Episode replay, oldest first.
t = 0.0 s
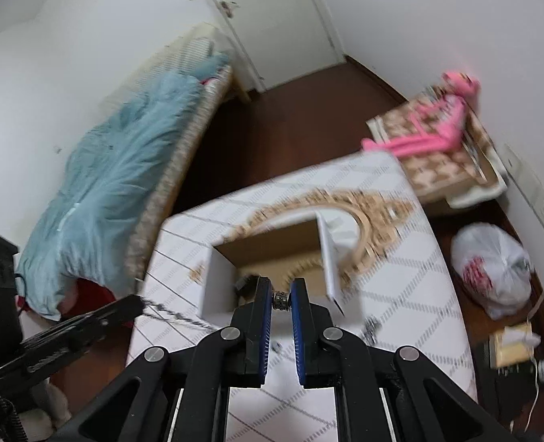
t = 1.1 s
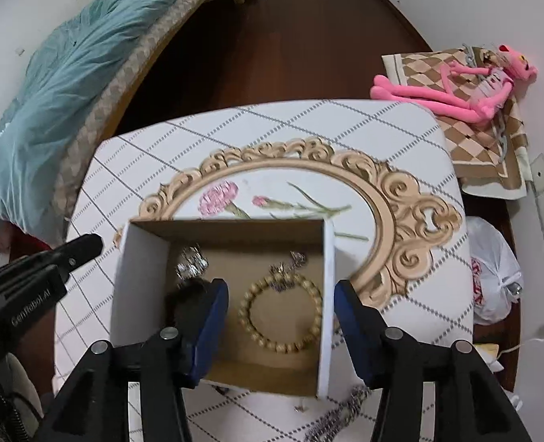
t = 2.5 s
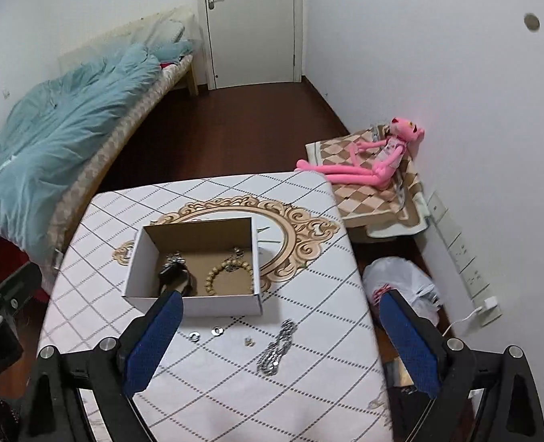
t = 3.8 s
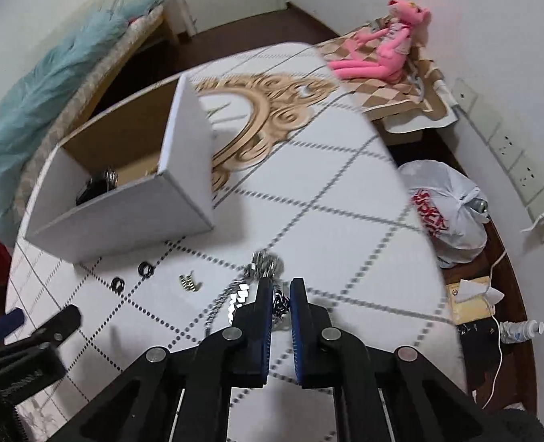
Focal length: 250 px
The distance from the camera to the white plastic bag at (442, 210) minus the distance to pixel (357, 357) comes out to 34.6 centimeters.
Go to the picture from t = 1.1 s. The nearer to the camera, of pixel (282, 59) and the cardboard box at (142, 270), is the cardboard box at (142, 270).
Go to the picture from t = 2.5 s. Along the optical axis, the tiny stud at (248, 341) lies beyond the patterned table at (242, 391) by 4.5 centimeters.
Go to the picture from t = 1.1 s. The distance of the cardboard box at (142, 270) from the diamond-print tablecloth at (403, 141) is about 30.9 centimeters.
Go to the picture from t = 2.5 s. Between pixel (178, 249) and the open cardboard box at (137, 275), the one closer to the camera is the open cardboard box at (137, 275).
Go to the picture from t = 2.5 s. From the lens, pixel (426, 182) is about 71.4 centimeters away.
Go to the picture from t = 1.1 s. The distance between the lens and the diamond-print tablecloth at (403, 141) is 24.4 centimeters.
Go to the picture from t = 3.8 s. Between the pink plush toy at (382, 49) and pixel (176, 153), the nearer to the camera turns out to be pixel (176, 153).
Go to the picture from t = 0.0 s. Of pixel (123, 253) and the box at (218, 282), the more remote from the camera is pixel (123, 253).
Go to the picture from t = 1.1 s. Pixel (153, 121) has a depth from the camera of 106.0 centimeters.
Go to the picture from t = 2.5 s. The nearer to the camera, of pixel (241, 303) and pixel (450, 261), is pixel (241, 303).
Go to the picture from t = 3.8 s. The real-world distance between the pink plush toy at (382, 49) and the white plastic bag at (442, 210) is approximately 40.6 centimeters.
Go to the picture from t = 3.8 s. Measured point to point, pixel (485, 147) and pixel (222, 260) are 64.3 centimeters apart.
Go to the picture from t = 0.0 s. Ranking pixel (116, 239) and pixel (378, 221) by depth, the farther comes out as pixel (116, 239).
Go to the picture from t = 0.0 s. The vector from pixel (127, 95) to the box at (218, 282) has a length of 255.0 centimeters.
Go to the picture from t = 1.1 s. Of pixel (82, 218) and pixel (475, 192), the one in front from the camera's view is pixel (82, 218).
